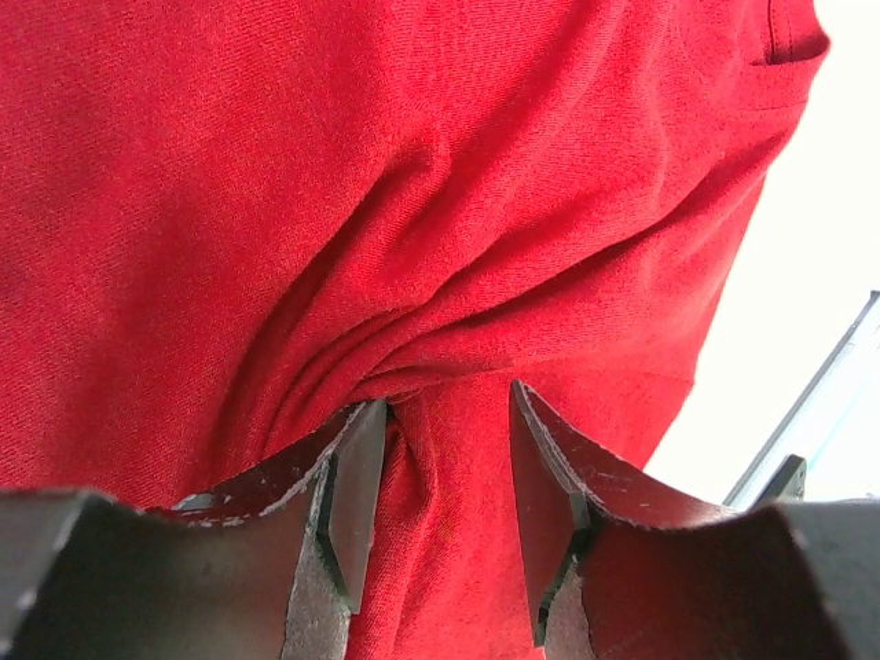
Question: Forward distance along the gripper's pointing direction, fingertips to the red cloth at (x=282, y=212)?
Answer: 2.0 cm

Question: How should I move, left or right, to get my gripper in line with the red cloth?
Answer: left

